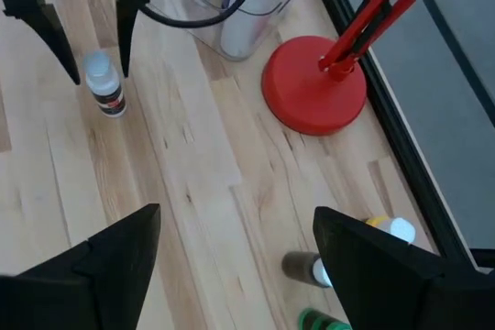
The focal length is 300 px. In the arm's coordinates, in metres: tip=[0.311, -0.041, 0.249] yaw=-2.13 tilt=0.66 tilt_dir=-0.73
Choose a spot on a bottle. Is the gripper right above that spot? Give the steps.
Bottle: pixel (105, 87)
Spot straight below the gripper: (192, 243)
Offset right in the picture ≈ -0.099 m
Offset up in the picture ≈ 0.155 m
Picture right, in the arm's axes = (cos(yaw), sin(yaw)) = (cos(-2.13), sin(-2.13)) = (-0.531, -0.848)
Picture up, in the arm's axes = (-sin(yaw), cos(yaw)) = (0.848, -0.531)
Move = offset right · picture right + offset up · picture up = -0.099 · (-0.531, -0.848) + 0.155 · (0.848, -0.531) = (0.184, 0.002) m
Goal = tip + move = (0.311, -0.041) + (0.184, 0.002) = (0.495, -0.039) m
Distance to move = √(0.184² + 0.002²) = 0.184 m
Lined up (within 0.02 m)? 0.184 ≥ 0.02, so no
